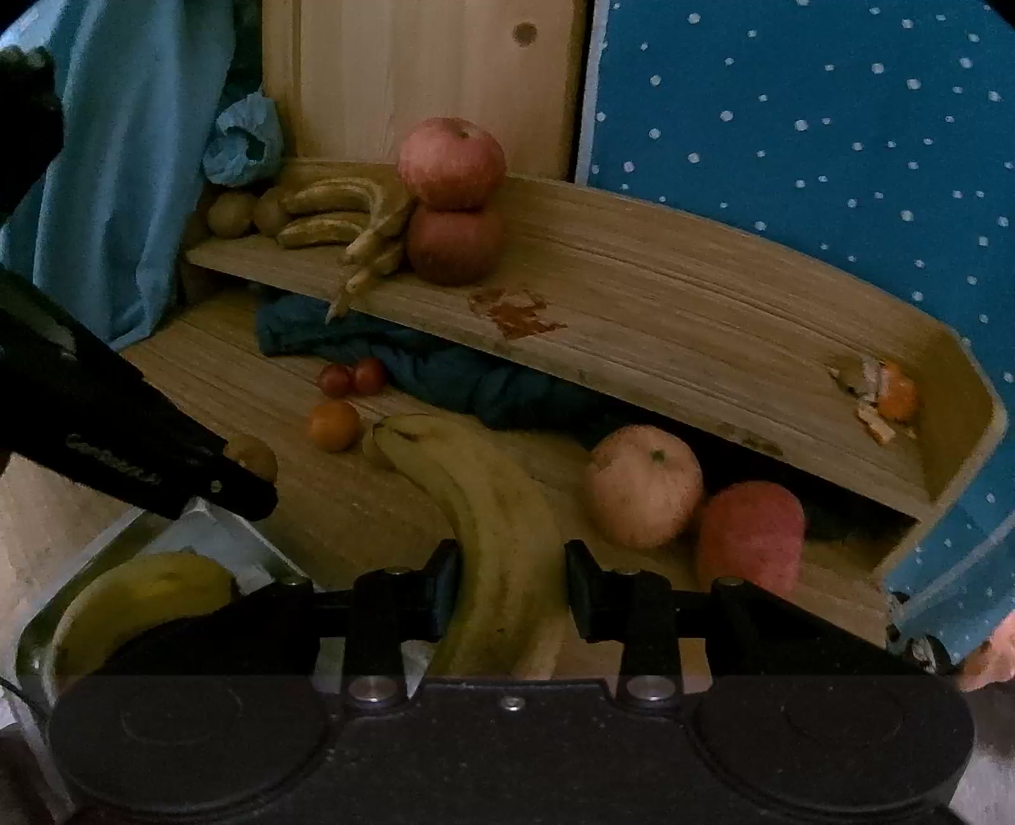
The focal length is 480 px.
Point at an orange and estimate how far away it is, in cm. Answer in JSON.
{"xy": [333, 419], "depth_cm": 27.6}
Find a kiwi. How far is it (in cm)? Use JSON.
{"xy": [230, 216], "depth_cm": 37.0}
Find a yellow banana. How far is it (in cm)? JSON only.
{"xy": [509, 620], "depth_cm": 11.6}
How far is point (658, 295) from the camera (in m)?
0.310
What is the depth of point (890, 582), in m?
0.325
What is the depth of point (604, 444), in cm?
24.0
